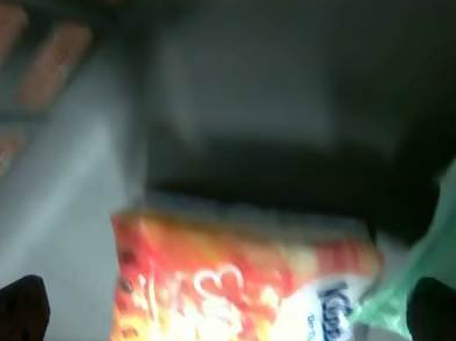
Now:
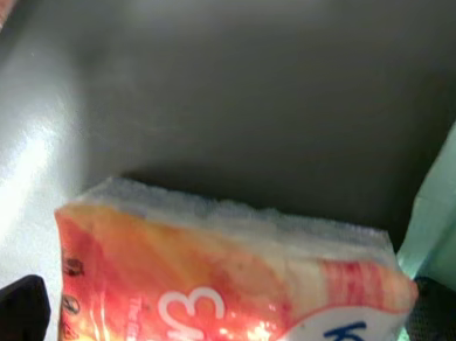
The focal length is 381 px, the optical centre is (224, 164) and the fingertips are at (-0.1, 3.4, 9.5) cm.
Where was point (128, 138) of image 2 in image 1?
[164, 158]
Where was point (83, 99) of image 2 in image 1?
[133, 123]
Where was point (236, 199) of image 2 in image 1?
[246, 201]
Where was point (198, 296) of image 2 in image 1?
[223, 273]
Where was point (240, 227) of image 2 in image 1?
[250, 221]
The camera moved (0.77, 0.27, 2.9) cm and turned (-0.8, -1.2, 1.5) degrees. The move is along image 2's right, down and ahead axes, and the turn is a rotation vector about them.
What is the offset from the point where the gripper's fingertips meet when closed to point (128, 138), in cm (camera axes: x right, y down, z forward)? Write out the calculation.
Match in image 1: (164, 158)
Lens distortion: small
Corrected for the turn = (164, 158) rotated by (0.8, 1.2, -1.5) degrees = (172, 154)
Shift in x = 172 - 128 = 44 px
Pixels from centre = 172 - 224 = -52 px
Depth = (focal length * move right - pixels from centre * move ahead) / shift = (381 * 0.77 - (-52) * 2.9) / 44 = (293.37 - (-150.8)) / 44 = 444.17 / 44 = 10.1 cm
Right of the camera = (x - centre x) * depth / focal length = (128 - 224) * 10.1 / 381 = -2.5 cm
Down from the camera = (y - centre y) * depth / focal length = (138 - 164) * 10.1 / 381 = -0.7 cm
From the fingertips = (right, down, depth) - fingertips = (-2.5, -0.7, 10.1) - (-0.1, 3.4, 9.5) = (-2.4, -4.1, 0.6) cm
Between the fingers? no
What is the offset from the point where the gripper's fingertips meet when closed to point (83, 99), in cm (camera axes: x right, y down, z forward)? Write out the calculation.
Match in image 1: (133, 123)
Lens distortion: small
Corrected for the turn = (133, 123) rotated by (0.8, 1.2, -1.5) degrees = (140, 120)
Shift in x = 140 - 83 = 57 px
Pixels from centre = 140 - 224 = -84 px
Depth = (focal length * move right - pixels from centre * move ahead) / shift = (381 * 0.77 - (-84) * 2.9) / 57 = (293.37 - (-243.6)) / 57 = 536.97 / 57 = 9.4 cm
Right of the camera = (x - centre x) * depth / focal length = (83 - 224) * 9.4 / 381 = -3.5 cm
Down from the camera = (y - centre y) * depth / focal length = (99 - 164) * 9.4 / 381 = -1.6 cm
From the fingertips = (right, down, depth) - fingertips = (-3.5, -1.6, 9.4) - (-0.1, 3.4, 9.5) = (-3.4, -5.0, -0.1) cm
Between the fingers? no
